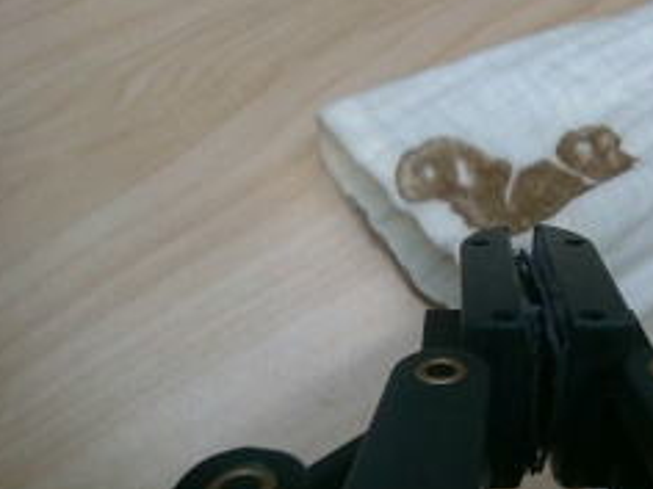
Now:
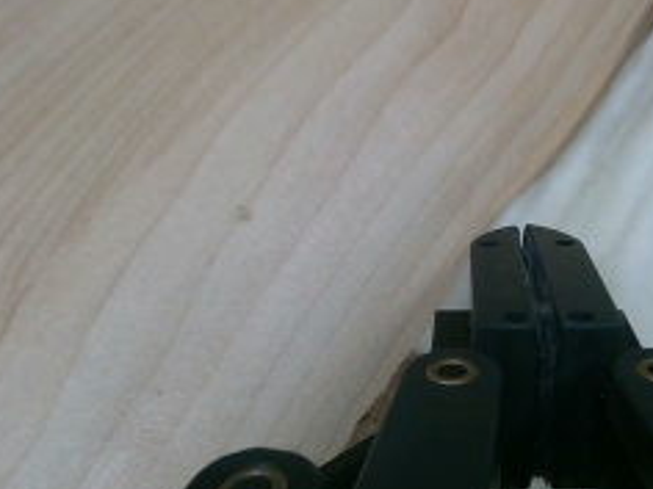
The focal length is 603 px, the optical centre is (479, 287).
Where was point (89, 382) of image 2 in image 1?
[298, 131]
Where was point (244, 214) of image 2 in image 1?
[419, 72]
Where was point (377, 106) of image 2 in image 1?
[523, 38]
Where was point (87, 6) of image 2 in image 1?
out of view
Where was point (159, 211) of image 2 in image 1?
[368, 57]
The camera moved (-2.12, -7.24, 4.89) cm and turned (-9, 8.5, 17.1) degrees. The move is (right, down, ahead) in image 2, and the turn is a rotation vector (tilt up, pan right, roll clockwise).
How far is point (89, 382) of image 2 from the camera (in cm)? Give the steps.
Match in image 1: (298, 131)
Lens distortion: small
With the camera's turn undone = (298, 131) rotated by (9, -8.5, -17.1) degrees = (126, 95)
Shift in y = 95 − 382 = -287 px
Pixels from centre = 95 − 287 = -192 px
Depth = (focal length × move down − pixels from centre × move ahead) / shift = (603 × (-7.24) − (-192) × 4.89) / (-287) = (-4365.72 − (-938.88)) / (-287) = -3426.84 / (-287) = 11.9 cm
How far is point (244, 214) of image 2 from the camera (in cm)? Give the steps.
Match in image 1: (419, 72)
Lens distortion: small
With the camera's turn undone = (419, 72) rotated by (9, -8.5, -17.1) degrees = (237, -6)
Shift in y = -6 − 214 = -220 px
Pixels from centre = -6 − 287 = -293 px
Depth = (focal length × move down − pixels from centre × move ahead) / shift = (603 × (-7.24) − (-293) × 4.89) / (-220) = (-4365.72 − (-1432.77)) / (-220) = -2932.95 / (-220) = 13.3 cm
